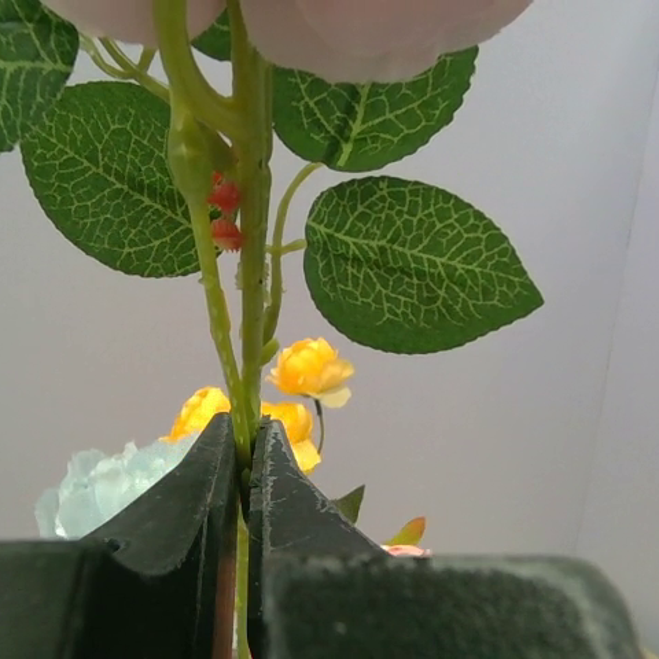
From the camera's point of view, does the yellow flower @ (308, 374) need to move closer or farther to get to the green leaf @ (418, 280)?
Closer
Is the green leaf @ (418, 280) under 0.05 m wide?
Yes
